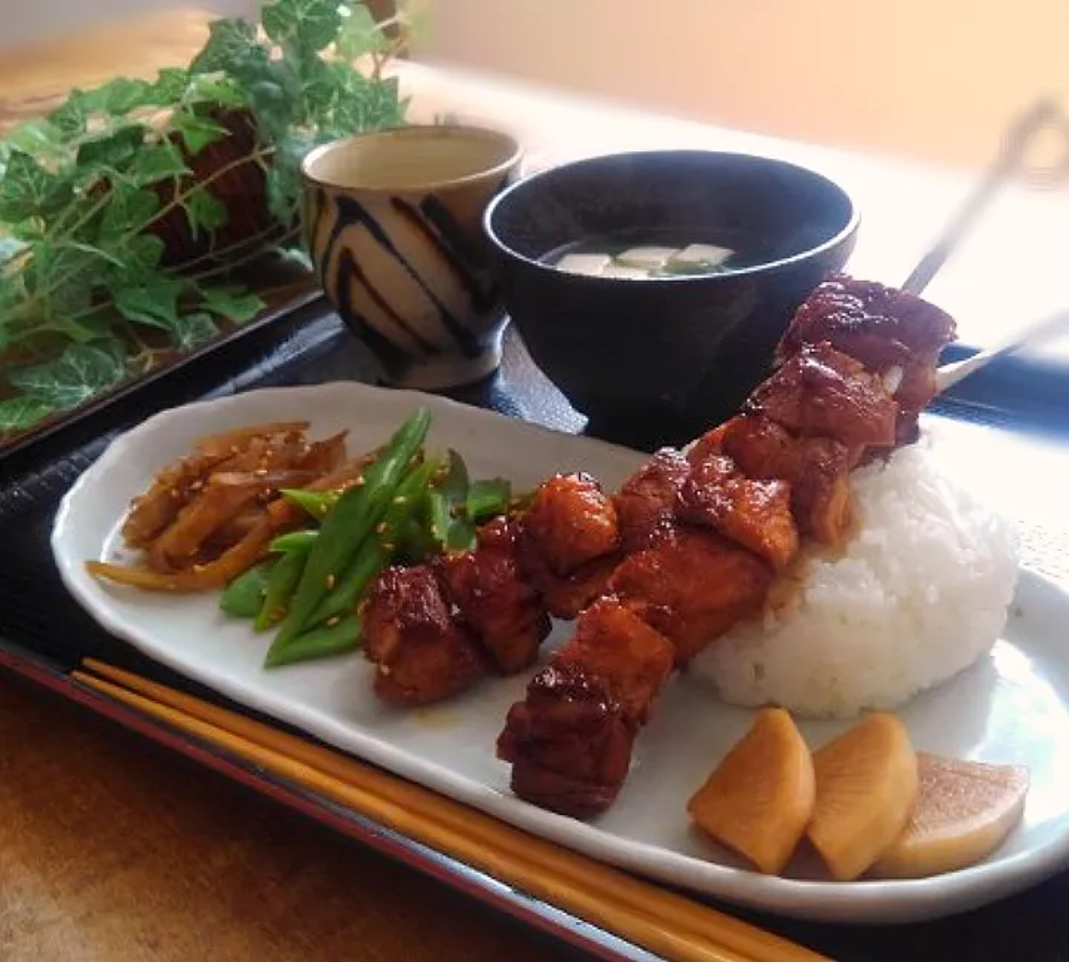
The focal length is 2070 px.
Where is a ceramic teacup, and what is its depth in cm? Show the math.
Pixel: (413, 247)
Opposite edges: (392, 131), (437, 386)
Span in the image = √((437 - 392)² + (386 - 131)²) = 259 px
True span ≈ 7.9 cm
Distance = focal length × true span / span in the image = 2070 × 7.9 / 259 = 63.1 cm
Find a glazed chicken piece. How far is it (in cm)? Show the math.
Pixel: (587, 713)
Opposite edges: (539, 803), (636, 616)
Span in the image = √((636 - 539)² + (803 - 616)²) = 211 px
True span ≈ 4.5 cm
Distance = focal length × true span / span in the image = 2070 × 4.5 / 211 = 44.1 cm
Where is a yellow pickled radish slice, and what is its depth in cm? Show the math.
Pixel: (760, 793)
Opposite edges: (744, 855), (781, 708)
Span in the image = √((781 - 744)² + (855 - 708)²) = 152 px
True span ≈ 3.1 cm
Distance = focal length × true span / span in the image = 2070 × 3.1 / 152 = 42.2 cm
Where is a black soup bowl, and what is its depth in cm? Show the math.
Pixel: (665, 319)
Opposite edges: (517, 325), (855, 218)
Span in the image = √((855 - 517)² + (325 - 218)²) = 355 px
True span ≈ 9.8 cm
Distance = focal length × true span / span in the image = 2070 × 9.8 / 355 = 57.1 cm
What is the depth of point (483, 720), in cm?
48.6
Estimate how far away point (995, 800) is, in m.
0.427
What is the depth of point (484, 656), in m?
0.495
